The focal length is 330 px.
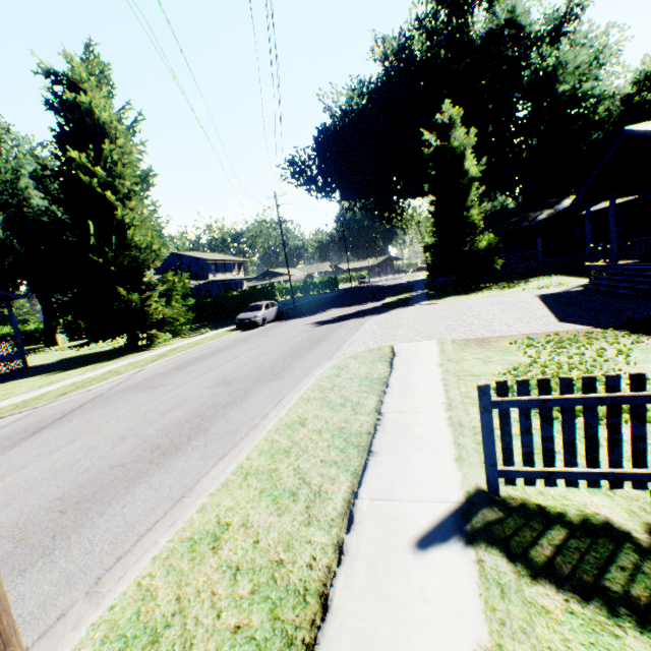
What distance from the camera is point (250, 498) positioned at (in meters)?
4.05

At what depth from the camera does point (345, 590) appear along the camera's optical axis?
8.83ft

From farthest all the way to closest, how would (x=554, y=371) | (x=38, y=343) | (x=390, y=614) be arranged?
(x=38, y=343) > (x=554, y=371) > (x=390, y=614)

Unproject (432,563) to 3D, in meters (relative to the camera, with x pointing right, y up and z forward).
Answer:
(0.93, -2.05, 2.81)

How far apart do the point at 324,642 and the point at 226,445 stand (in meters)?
3.96

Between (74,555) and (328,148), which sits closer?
(74,555)

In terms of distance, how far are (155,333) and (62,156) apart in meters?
11.7

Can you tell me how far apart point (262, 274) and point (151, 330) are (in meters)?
57.1

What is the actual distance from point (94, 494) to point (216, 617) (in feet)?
11.4

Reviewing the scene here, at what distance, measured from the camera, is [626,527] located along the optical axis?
126 inches

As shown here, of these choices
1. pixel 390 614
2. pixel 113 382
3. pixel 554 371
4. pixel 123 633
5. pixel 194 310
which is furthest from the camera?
pixel 194 310

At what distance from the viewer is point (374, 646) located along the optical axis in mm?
2258

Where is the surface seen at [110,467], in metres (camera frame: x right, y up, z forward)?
(-3.76, -2.48, 5.70)

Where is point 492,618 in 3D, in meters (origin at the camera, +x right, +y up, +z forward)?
(1.18, -2.07, 2.30)

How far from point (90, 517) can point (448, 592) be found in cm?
456

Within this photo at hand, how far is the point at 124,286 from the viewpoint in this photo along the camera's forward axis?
68.3ft

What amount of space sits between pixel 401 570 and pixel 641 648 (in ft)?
5.41

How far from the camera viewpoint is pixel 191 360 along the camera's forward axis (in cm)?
1447

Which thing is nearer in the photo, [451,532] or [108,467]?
[451,532]

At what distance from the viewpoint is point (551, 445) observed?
11.2 ft

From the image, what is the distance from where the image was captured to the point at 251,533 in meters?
3.48

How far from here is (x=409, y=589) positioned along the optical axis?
8.58 ft

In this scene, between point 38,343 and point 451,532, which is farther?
point 38,343
